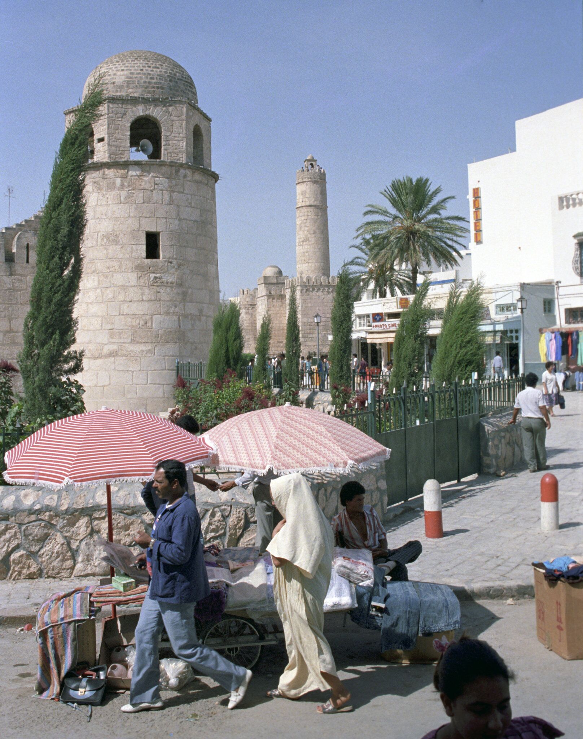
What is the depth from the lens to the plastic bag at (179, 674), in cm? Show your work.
Edges: (159, 676), (195, 676)
Actual size across the line of sight ≈ 23.5 cm
Apparent size = 195 - 159 = 36 px
Focal length ≈ 700 px
Distance from the camera = focal length * actual size / apparent size = 700 * 23.5 / 36 = 456.9 cm
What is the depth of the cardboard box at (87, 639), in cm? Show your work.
Edges: (90, 618), (89, 666)
Actual size across the line of sight ≈ 32.6 cm
Apparent size = sqrt((90 - 89)^2 + (666 - 618)^2) = 48 px
Distance from the camera = focal length * actual size / apparent size = 700 * 32.6 / 48 = 475.4 cm
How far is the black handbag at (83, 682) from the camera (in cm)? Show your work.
Edges: (62, 687), (105, 687)
Actual size across the line of sight ≈ 27.7 cm
Apparent size = 105 - 62 = 43 px
Distance from the camera = focal length * actual size / apparent size = 700 * 27.7 / 43 = 450.9 cm
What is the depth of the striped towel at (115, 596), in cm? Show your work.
Edges: (91, 596), (145, 593)
Actual size across the line of sight ≈ 37.5 cm
Apparent size = sqrt((145 - 91)^2 + (596 - 593)^2) = 54 px
Distance from the camera = focal length * actual size / apparent size = 700 * 37.5 / 54 = 486.1 cm
